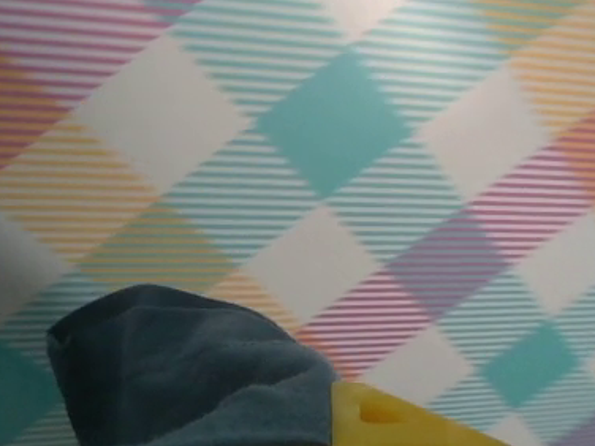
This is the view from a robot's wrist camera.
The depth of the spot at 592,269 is 57.7 cm.
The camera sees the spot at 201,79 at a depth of 41.8 cm.
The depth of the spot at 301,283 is 52.2 cm.
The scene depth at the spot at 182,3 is 39.1 cm.
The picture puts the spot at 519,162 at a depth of 49.9 cm.
